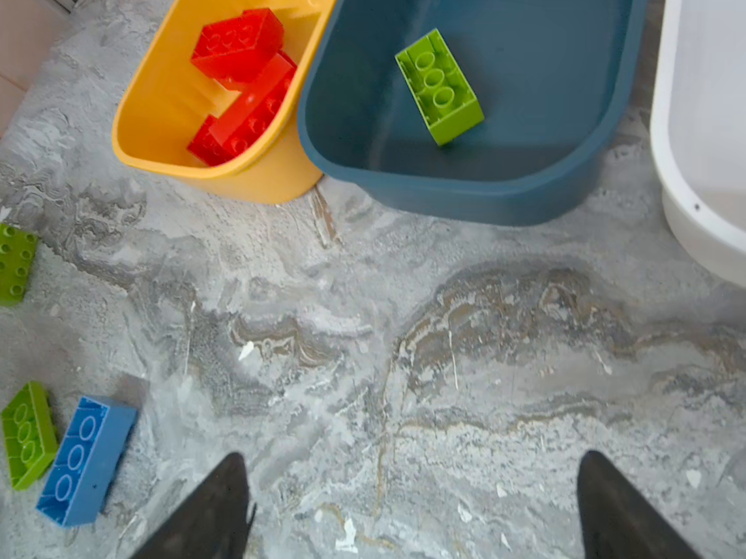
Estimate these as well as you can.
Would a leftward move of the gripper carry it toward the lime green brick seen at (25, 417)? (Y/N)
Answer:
Y
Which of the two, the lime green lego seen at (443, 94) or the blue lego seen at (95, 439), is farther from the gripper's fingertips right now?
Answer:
the blue lego
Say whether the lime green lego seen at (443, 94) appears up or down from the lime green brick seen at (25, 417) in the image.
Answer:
up
